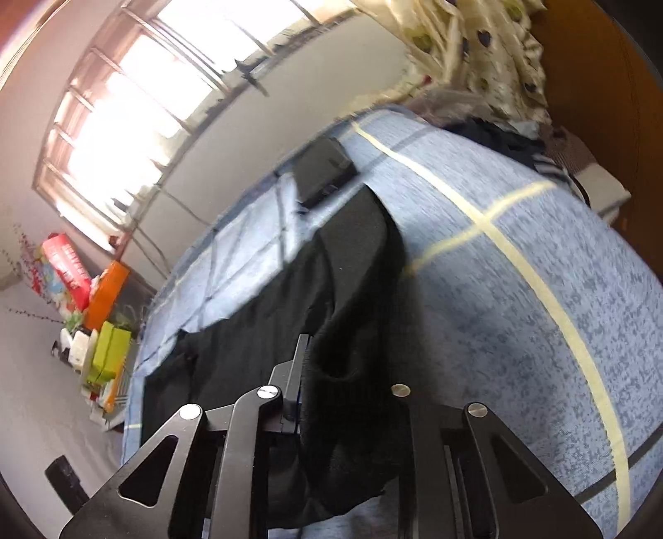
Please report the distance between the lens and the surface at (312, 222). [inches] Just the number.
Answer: 10.1
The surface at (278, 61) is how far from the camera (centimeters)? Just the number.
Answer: 41.9
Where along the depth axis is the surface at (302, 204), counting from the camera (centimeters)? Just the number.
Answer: 27.8
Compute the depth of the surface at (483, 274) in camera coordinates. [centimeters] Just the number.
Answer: 11.4
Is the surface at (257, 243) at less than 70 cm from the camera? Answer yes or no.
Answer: yes
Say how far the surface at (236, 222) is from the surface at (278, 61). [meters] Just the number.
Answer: 0.400
